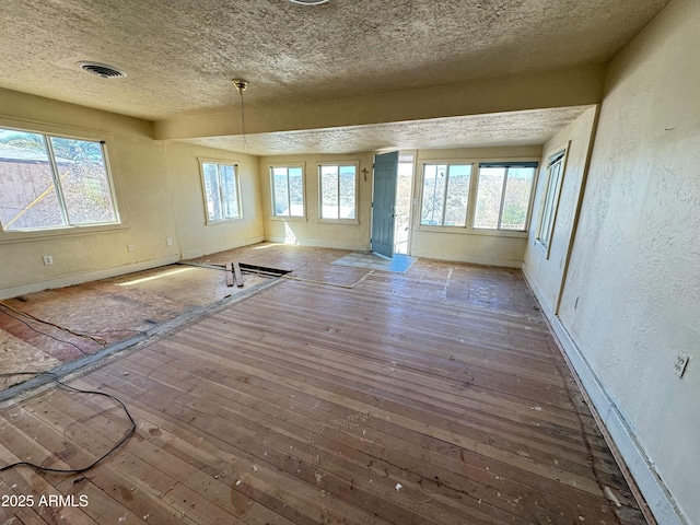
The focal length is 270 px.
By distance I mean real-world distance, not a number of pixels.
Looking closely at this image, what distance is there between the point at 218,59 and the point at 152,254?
397 centimetres

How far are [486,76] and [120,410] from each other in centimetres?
410

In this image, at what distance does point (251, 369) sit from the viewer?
88.6 inches

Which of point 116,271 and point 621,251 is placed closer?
point 621,251

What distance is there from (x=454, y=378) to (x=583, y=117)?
3011mm

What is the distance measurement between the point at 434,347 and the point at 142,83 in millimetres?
4163

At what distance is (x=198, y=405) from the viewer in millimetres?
1860

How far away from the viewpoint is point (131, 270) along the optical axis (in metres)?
4.75

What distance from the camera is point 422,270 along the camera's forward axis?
5078 millimetres

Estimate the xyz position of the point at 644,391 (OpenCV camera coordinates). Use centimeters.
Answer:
(159, 69, 148)

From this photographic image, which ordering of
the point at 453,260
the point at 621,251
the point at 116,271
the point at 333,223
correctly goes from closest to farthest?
1. the point at 621,251
2. the point at 116,271
3. the point at 453,260
4. the point at 333,223

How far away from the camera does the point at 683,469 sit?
3.81 feet

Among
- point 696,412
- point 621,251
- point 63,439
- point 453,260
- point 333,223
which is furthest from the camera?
point 333,223

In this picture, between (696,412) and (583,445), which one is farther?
(583,445)

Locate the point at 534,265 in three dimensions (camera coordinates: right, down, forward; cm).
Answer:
(292, 4, 433)

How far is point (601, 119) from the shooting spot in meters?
2.50

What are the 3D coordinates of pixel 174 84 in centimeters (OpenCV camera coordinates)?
(-195, -197, 303)

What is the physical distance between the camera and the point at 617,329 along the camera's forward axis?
1.81 meters

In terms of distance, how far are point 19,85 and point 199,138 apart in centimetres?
189

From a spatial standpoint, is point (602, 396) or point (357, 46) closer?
point (602, 396)

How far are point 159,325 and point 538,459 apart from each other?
11.2 feet

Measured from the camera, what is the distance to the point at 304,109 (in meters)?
3.62

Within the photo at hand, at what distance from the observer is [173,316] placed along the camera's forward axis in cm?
312
